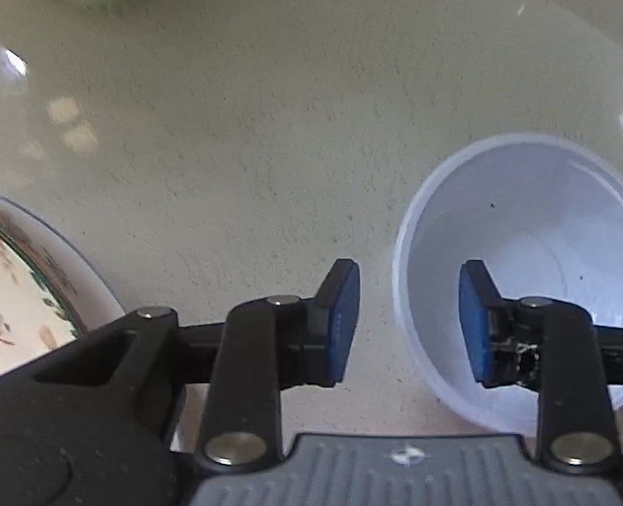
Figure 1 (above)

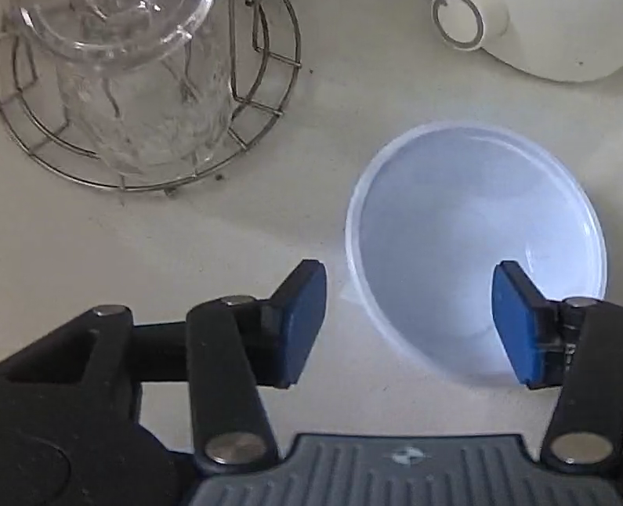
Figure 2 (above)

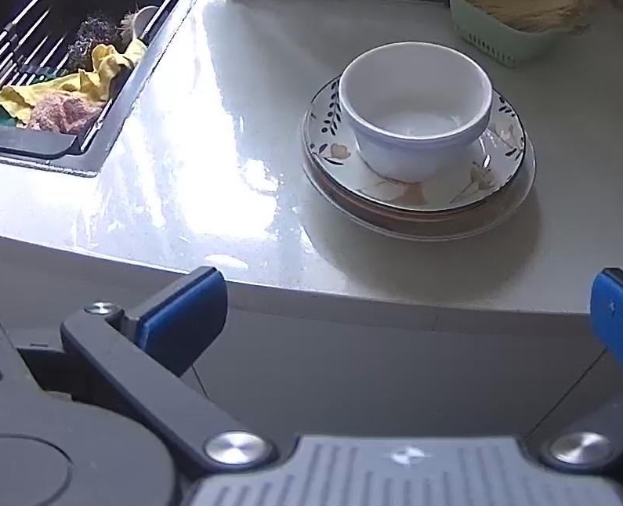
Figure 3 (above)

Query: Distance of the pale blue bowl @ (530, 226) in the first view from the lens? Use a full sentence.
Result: In camera coordinates, the pale blue bowl @ (530, 226) in the first view has a depth of 214 millimetres.
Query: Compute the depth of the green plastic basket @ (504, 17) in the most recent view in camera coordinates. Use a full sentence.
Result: The green plastic basket @ (504, 17) in the most recent view appears at a camera distance of 589 millimetres.
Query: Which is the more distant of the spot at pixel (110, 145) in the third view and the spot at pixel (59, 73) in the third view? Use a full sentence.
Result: As for the spot at pixel (110, 145) in the third view and the spot at pixel (59, 73) in the third view, the farther away is the spot at pixel (59, 73) in the third view.
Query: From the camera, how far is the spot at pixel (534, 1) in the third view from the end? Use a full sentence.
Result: The spot at pixel (534, 1) in the third view from the end lies at roughly 290 millimetres from the camera.
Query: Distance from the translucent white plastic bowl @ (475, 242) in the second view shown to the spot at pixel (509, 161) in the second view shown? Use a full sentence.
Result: In the real scene, the spot at pixel (509, 161) in the second view shown and the translucent white plastic bowl @ (475, 242) in the second view shown are separated by 47 millimetres, point to point.
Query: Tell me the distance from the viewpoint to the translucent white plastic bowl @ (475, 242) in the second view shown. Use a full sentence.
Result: Along the camera's viewing axis, the translucent white plastic bowl @ (475, 242) in the second view shown is 292 millimetres out.
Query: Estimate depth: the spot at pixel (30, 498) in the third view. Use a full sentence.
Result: The spot at pixel (30, 498) in the third view sits 55 millimetres from the camera.
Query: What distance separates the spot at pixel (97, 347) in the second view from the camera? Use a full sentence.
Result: The camera sees the spot at pixel (97, 347) in the second view at a depth of 90 millimetres.
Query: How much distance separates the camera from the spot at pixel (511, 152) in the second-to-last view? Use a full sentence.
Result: The spot at pixel (511, 152) in the second-to-last view appears at a camera distance of 263 millimetres.
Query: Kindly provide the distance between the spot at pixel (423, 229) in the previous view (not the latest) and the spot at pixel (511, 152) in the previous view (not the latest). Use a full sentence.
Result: The spot at pixel (511, 152) in the previous view (not the latest) lies at a distance from the spot at pixel (423, 229) in the previous view (not the latest) of about 58 millimetres.
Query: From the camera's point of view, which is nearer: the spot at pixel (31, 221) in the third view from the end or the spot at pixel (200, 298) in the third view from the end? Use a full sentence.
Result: Between the spot at pixel (200, 298) in the third view from the end and the spot at pixel (31, 221) in the third view from the end, the nearer to the camera turns out to be the spot at pixel (31, 221) in the third view from the end.
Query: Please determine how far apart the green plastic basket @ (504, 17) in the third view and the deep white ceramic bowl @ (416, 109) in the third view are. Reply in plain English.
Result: Straight-line distance, the green plastic basket @ (504, 17) in the third view to the deep white ceramic bowl @ (416, 109) in the third view: 202 millimetres.
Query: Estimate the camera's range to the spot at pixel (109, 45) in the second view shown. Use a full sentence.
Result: Seen from the camera, the spot at pixel (109, 45) in the second view shown lies at a depth of 158 millimetres.
